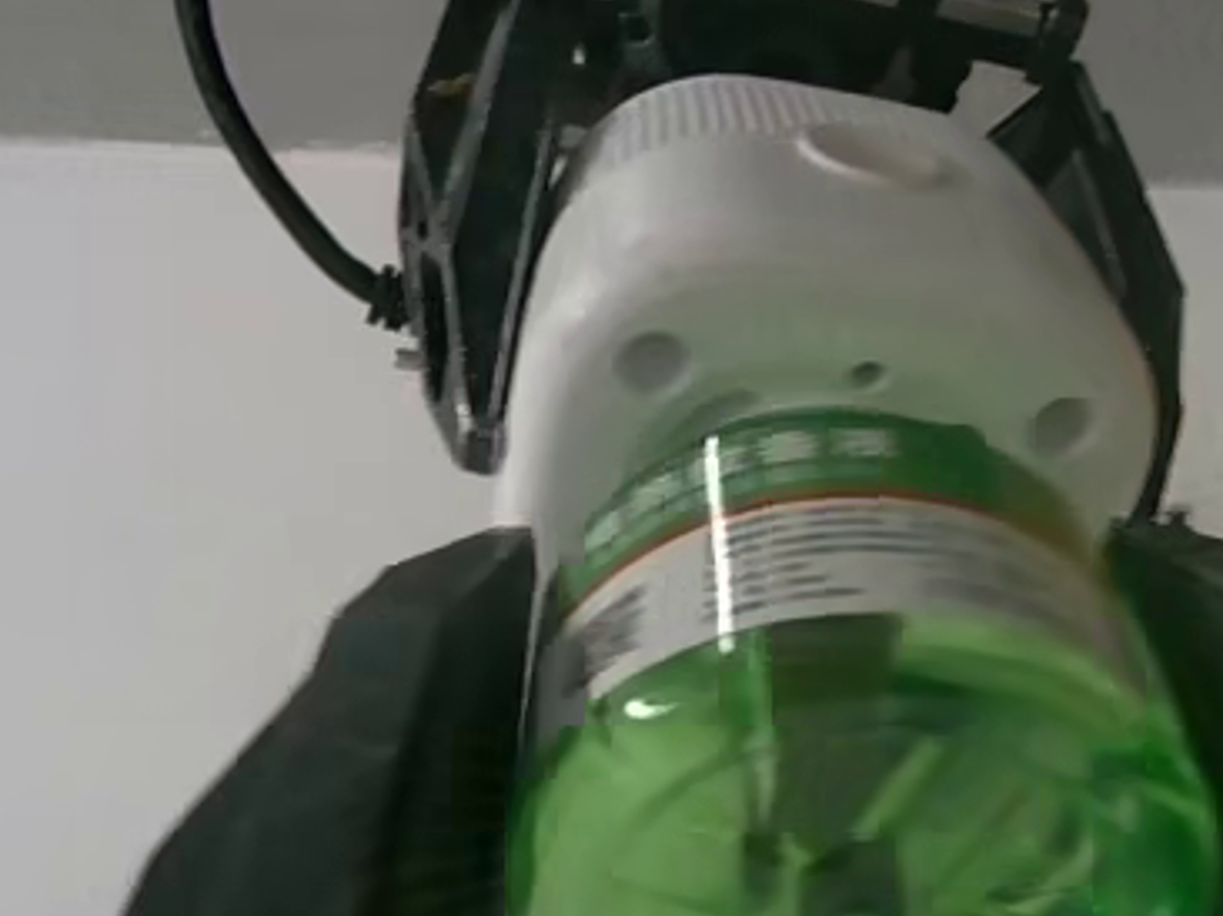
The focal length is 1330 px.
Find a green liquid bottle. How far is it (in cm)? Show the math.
Location: (863, 844)
Opposite edges: (543, 724), (1211, 822)
Size in pixels = √((1211 − 543)² + (822 − 724)²) = 675 px
Physical size ≈ 3.8 cm
Distance = focal length × physical size ÷ size in pixels = 1330 × 3.8 ÷ 675 = 7.5 cm
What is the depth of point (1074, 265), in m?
0.11
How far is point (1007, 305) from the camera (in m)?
0.10
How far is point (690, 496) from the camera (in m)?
0.09
